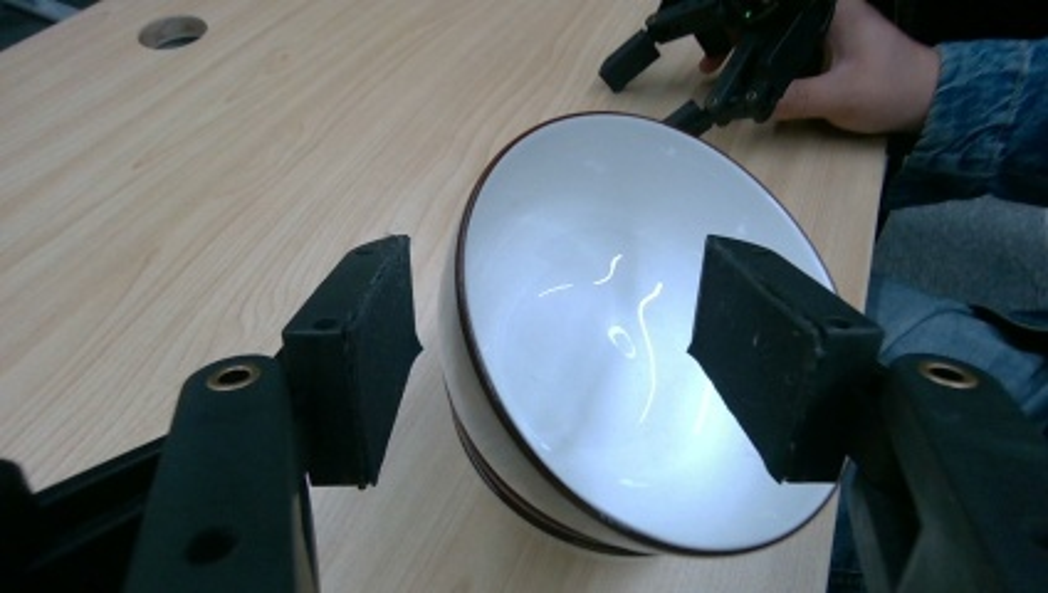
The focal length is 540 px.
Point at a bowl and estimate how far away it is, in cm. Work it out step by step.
Pixel: (606, 443)
Edge pixels: (636, 117), (636, 552)
Apparent span = 552 − 117 = 435 px
Actual span ≈ 13.3 cm
Distance from the camera = focal length × actual span / apparent span = 540 × 13.3 / 435 = 16.5 cm
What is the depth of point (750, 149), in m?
0.354
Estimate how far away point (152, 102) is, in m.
0.363
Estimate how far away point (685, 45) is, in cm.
42.4
